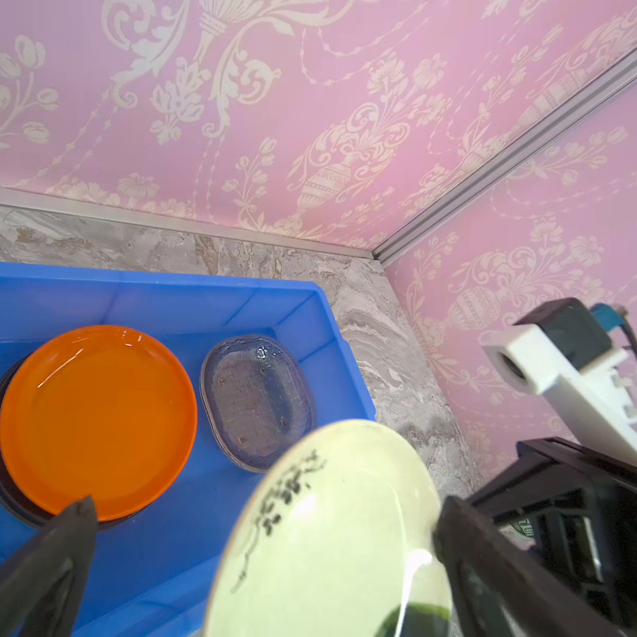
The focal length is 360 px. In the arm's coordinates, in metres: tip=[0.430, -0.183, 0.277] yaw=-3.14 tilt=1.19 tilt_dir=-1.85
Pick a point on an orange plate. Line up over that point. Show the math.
Orange plate: at (99, 405)
Where the gripper would land: (61, 569)
Error right in the picture ≈ -0.010 m, ignoring height (the point only appears right of the landing spot because of the viewpoint)
Error up in the picture ≈ 0.107 m
Picture right, in the arm's axes = (cos(yaw), sin(yaw)) = (cos(-3.14), sin(-3.14)) = (-1.000, -0.002)
Picture up, in the arm's axes = (-sin(yaw), cos(yaw)) = (0.002, -1.000)
Move = error right · picture right + error up · picture up = -0.010 · (-1.000, -0.002) + 0.107 · (0.002, -1.000) = (0.010, -0.107) m
New position = tip + move = (0.430, -0.183) + (0.010, -0.107) = (0.440, -0.290) m
Length of the move = √(0.010² + (-0.107)²) = 0.107 m
Lined up before the move (within 0.02 m)? 0.107 ≥ 0.02, so no
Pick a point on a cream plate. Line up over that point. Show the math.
Cream plate: at (329, 560)
Where the gripper would land: (61, 569)
Error right in the picture ≈ 0.081 m
Error up in the picture ≈ -0.003 m
Picture right, in the arm's axes = (cos(yaw), sin(yaw)) = (cos(-3.14), sin(-3.14)) = (-1.000, -0.002)
Picture up, in the arm's axes = (-sin(yaw), cos(yaw)) = (0.002, -1.000)
Move = error right · picture right + error up · picture up = 0.081 · (-1.000, -0.002) + (-0.003) · (0.002, -1.000) = (-0.081, 0.003) m
New position = tip + move = (0.430, -0.183) + (-0.081, 0.003) = (0.349, -0.180) m
Length of the move = √((-0.081)² + 0.003²) = 0.081 m
Lined up before the move (within 0.02 m)? 0.081 ≥ 0.02, so no
